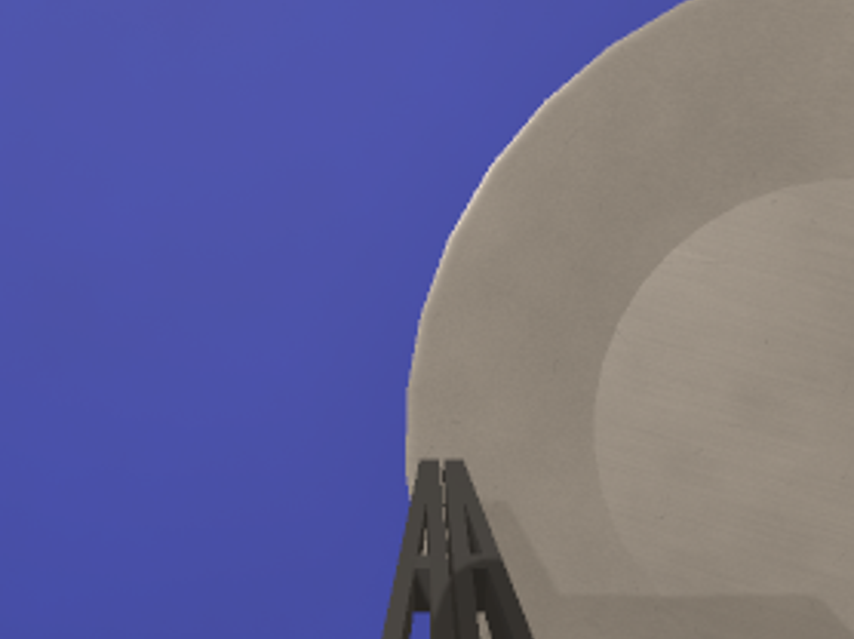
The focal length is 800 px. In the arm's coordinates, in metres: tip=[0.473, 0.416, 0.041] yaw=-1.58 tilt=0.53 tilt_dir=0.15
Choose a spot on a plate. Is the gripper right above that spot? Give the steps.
Plate: pixel (846, 428)
Where the gripper would land: (447, 439)
Error right in the image ≈ 0.096 m
Error up in the image ≈ 0.001 m
Image right, in the arm's axes = (cos(yaw), sin(yaw)) = (cos(-1.58), sin(-1.58)) = (-0.009, -1.000)
Image up, in the arm's axes = (-sin(yaw), cos(yaw)) = (1.000, -0.009)
Move = error right · image right + error up · image up = 0.096 · (-0.009, -1.000) + 0.001 · (1.000, -0.009) = (0.000, -0.096) m
Target = tip + move = (0.473, 0.416) + (0.000, -0.096) = (0.473, 0.320) m
Distance to move = √(0.000² + (-0.096)²) = 0.096 m
Lined up (within 0.02 m)? 0.096 ≥ 0.02, so no
